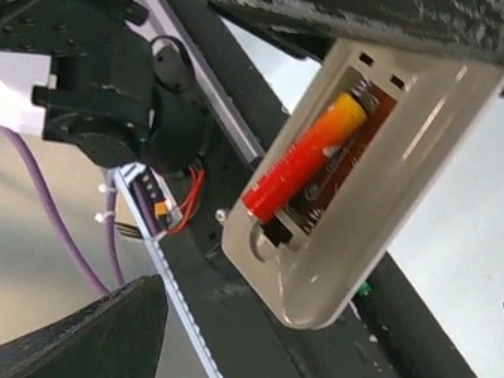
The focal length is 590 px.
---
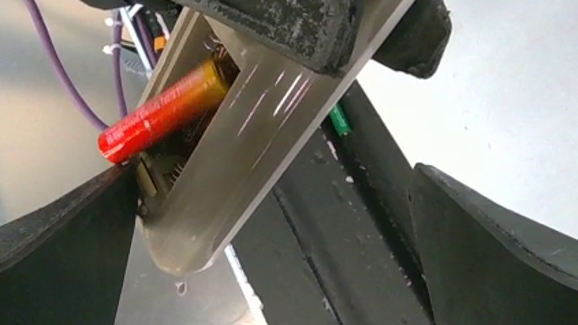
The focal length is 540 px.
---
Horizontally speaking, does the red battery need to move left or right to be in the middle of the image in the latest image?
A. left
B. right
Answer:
B
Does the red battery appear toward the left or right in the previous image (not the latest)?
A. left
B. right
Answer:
B
